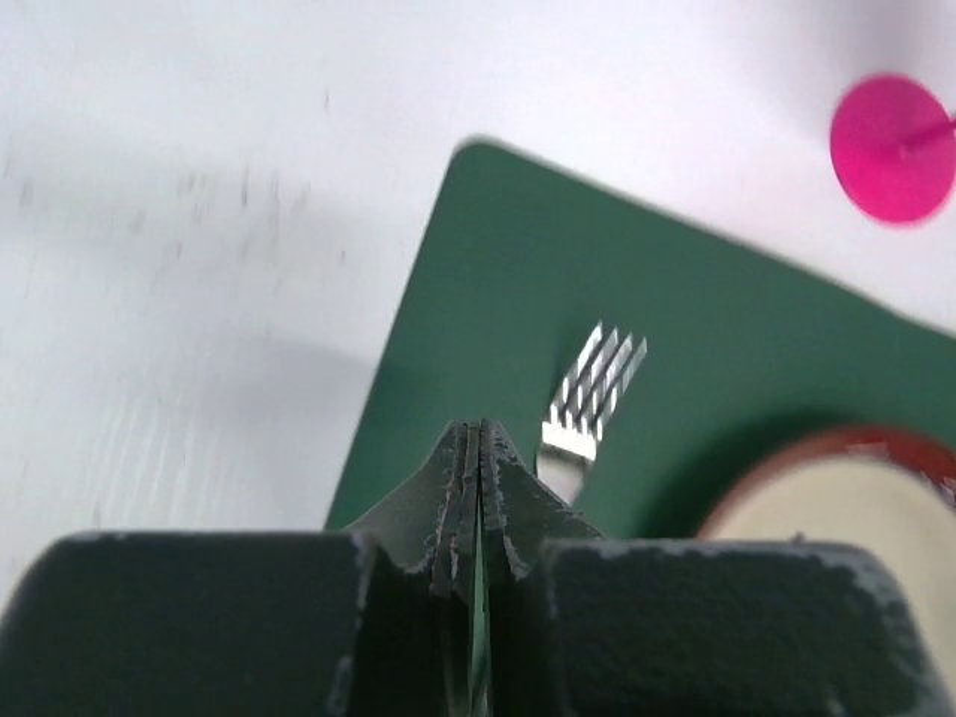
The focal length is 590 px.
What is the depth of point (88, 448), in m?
0.20
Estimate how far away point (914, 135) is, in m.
0.27
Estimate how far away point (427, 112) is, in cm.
23.2
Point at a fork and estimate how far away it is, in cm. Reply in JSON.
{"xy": [595, 381], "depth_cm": 23.8}
